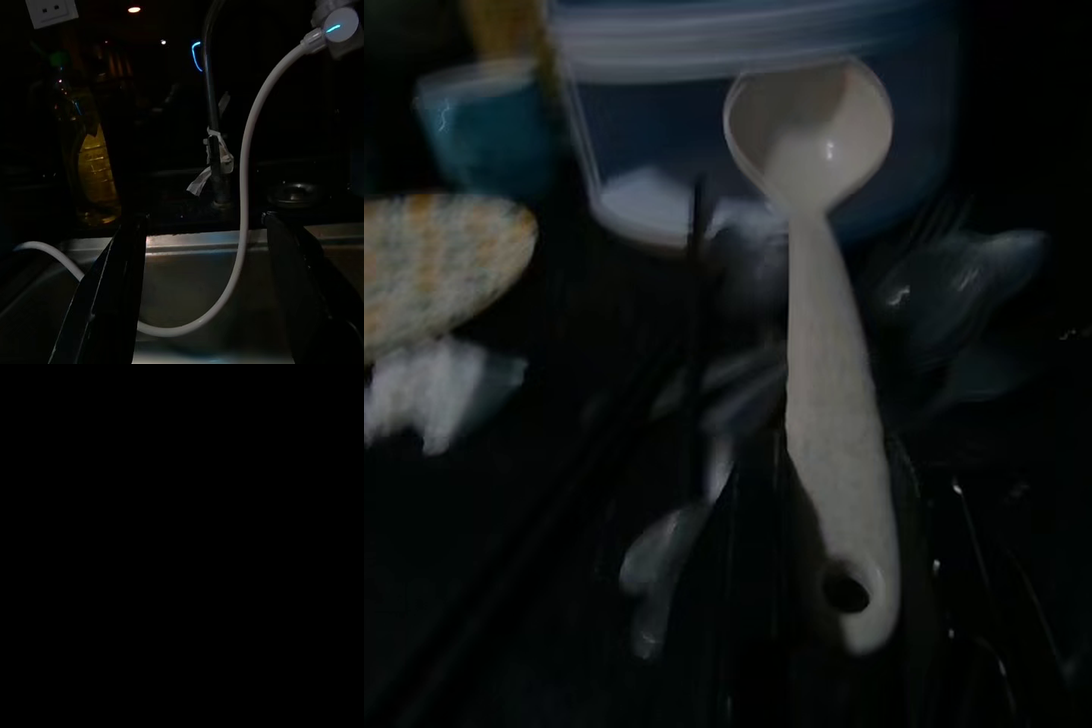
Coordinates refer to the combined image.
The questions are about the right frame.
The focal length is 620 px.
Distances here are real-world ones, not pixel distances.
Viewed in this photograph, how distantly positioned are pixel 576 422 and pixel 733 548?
187mm

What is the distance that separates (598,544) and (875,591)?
0.453 feet

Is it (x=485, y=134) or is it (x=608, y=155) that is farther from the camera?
(x=485, y=134)

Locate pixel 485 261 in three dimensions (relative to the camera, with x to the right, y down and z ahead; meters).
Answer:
(-0.151, -0.064, 0.394)

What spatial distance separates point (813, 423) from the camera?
98 mm

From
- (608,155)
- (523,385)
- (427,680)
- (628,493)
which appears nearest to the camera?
(427,680)

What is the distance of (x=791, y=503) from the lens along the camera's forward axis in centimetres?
8.7

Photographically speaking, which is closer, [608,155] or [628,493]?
[628,493]

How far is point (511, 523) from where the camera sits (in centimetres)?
21.3

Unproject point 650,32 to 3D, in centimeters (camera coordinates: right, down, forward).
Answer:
(-3.5, -14.9, 27.8)

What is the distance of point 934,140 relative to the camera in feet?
1.04

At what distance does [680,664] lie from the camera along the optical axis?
6.5 centimetres

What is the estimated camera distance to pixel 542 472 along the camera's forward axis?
0.23 m

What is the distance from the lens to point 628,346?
29.2 centimetres

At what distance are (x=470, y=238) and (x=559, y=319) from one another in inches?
5.47

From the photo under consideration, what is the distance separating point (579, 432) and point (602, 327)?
0.08 m

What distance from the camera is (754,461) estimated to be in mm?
88
